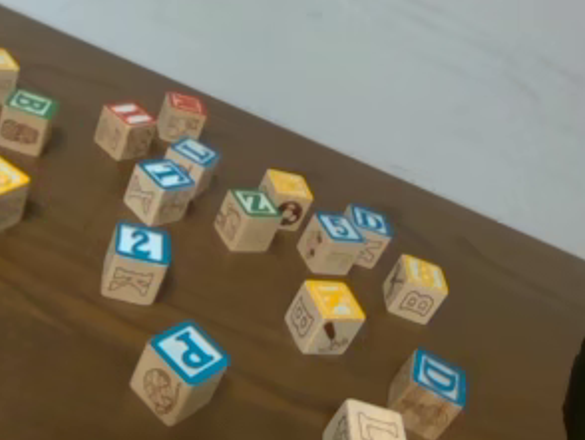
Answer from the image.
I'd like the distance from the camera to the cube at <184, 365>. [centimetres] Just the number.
28.9

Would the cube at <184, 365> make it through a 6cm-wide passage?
yep

